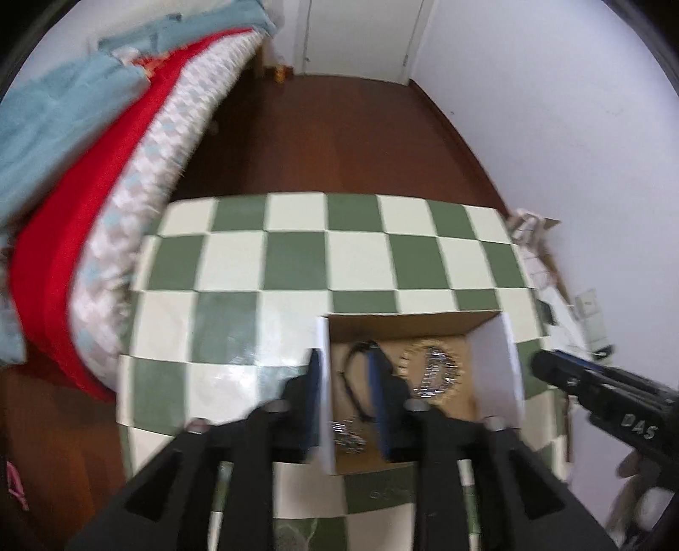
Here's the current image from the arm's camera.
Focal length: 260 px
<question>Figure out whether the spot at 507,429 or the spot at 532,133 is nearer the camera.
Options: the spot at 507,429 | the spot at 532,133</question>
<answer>the spot at 507,429</answer>
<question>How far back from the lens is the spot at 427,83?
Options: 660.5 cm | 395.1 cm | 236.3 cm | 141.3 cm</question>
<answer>141.3 cm</answer>
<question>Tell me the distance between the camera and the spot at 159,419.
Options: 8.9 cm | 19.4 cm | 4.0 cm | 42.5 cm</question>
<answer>19.4 cm</answer>
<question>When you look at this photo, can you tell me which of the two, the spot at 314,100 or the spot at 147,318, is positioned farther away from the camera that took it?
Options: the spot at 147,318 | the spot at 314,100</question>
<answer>the spot at 314,100</answer>
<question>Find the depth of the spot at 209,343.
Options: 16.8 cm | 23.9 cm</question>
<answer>23.9 cm</answer>
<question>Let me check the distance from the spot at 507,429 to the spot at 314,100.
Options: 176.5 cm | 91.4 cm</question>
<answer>176.5 cm</answer>
